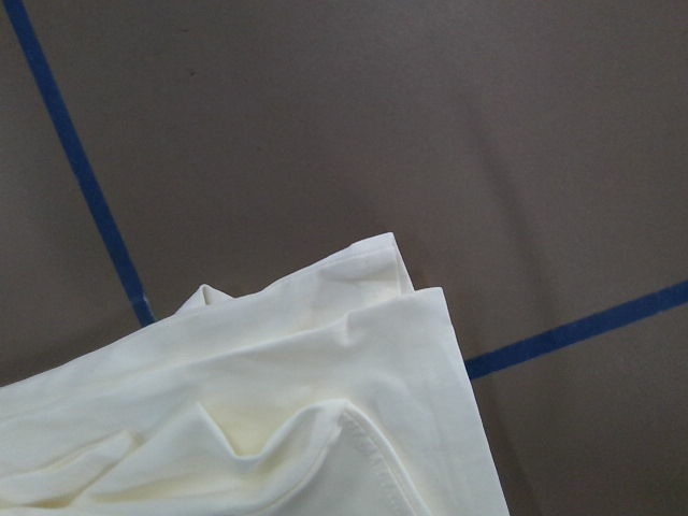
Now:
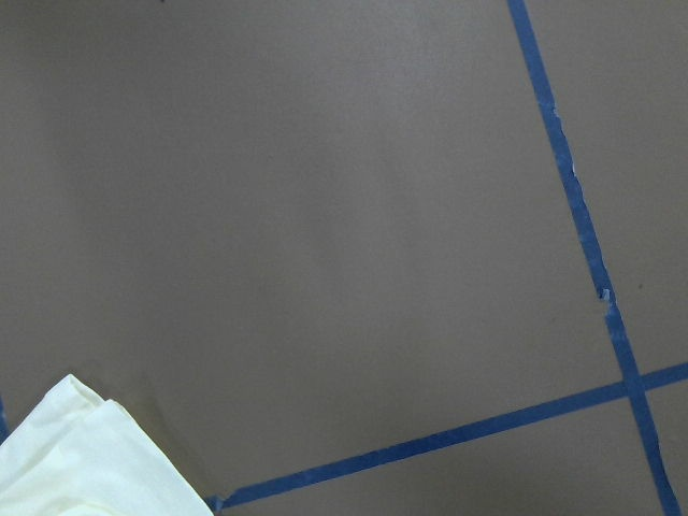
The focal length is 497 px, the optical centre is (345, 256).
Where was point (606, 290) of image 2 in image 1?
out of view
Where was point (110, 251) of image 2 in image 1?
[257, 67]
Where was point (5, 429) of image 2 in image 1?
[149, 317]
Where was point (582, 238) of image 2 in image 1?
out of view
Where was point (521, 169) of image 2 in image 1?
out of view
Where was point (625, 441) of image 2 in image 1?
out of view
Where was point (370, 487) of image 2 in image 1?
[647, 343]
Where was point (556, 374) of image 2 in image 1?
out of view
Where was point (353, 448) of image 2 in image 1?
[619, 294]
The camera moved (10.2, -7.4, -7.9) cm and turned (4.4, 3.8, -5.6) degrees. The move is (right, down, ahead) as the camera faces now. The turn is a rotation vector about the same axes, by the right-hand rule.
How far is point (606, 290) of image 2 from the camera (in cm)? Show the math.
In image 1: out of view, so can't triangulate
Estimated depth ~ 30.2 cm
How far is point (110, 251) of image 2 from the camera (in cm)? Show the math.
In image 1: (257, 67)
Lens distortion: small
Corrected for the turn = (257, 67) rotated by (-4.4, -3.8, 5.6) degrees = (242, 98)
Shift in y = 98 - 251 = -153 px
Pixels from centre = 98 - 256 = -158 px
Depth = (focal length * move down - pixels from centre * move ahead) / shift = (497 * (-7.4) - (-158) * (-7.9)) / (-153) = (-3677.8 - 1248.2) / (-153) = -4926 / (-153) = 32.2 cm
